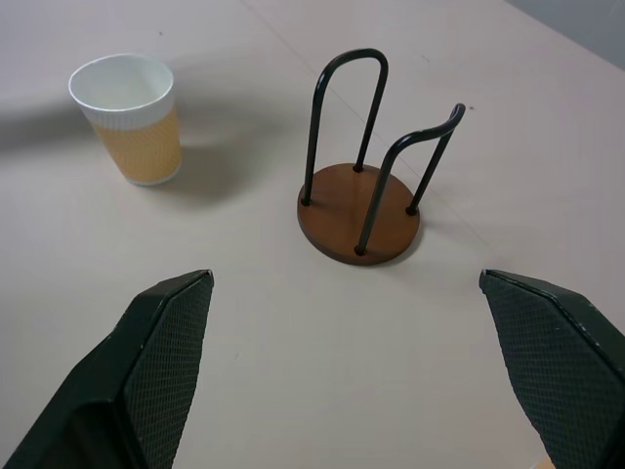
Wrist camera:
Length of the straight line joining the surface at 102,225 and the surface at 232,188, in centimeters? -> About 10.9 cm.
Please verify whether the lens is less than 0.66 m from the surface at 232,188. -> yes
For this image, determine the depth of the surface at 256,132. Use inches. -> Depth: 14.8 in.
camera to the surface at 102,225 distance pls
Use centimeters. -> The camera is 30.6 cm from the surface at 102,225.
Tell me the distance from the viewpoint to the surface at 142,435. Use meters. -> 0.062 m.
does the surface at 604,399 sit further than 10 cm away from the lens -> no
